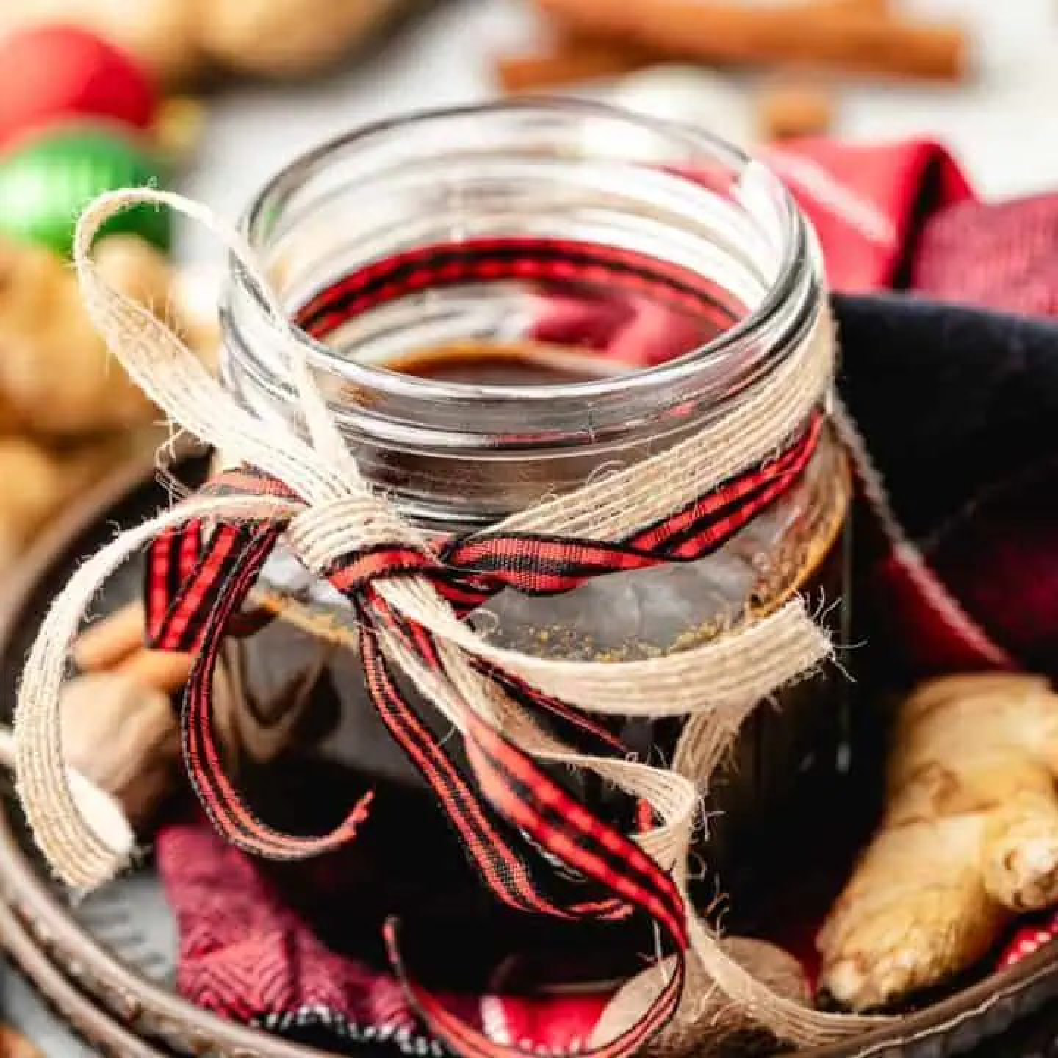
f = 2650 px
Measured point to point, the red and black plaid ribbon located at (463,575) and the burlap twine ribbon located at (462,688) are 1.3 cm apart.
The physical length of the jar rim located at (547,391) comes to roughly 6.8 cm.
